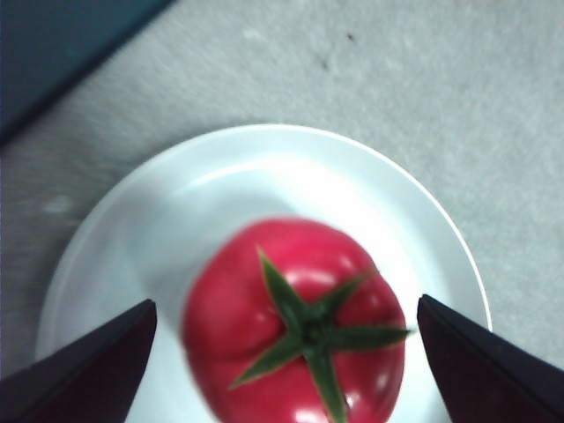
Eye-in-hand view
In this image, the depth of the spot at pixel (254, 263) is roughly 126mm.
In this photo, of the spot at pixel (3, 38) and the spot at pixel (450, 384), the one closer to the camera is the spot at pixel (450, 384).
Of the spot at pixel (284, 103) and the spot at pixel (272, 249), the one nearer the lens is the spot at pixel (272, 249).
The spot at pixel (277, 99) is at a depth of 207mm.
